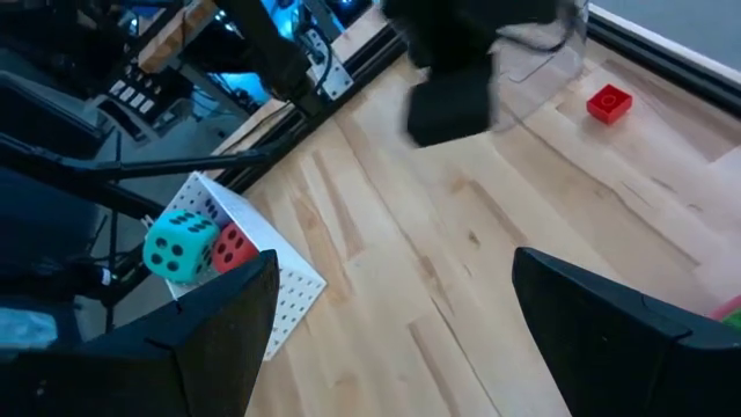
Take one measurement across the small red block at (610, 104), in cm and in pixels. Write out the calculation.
True span: about 3.5 cm
Edges: (598, 92), (620, 115)
Span in the image = sqrt((620 - 598)^2 + (115 - 92)^2) = 32 px
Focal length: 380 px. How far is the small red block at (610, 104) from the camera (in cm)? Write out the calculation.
Depth = focal length * true span / span in the image = 380 * 3.5 / 32 = 41.6 cm
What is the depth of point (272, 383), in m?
0.526
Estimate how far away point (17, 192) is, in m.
2.655
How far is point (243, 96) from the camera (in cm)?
180.8
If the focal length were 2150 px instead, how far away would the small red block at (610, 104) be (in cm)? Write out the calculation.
Depth = focal length * true span / span in the image = 2150 * 3.5 / 32 = 235.2 cm
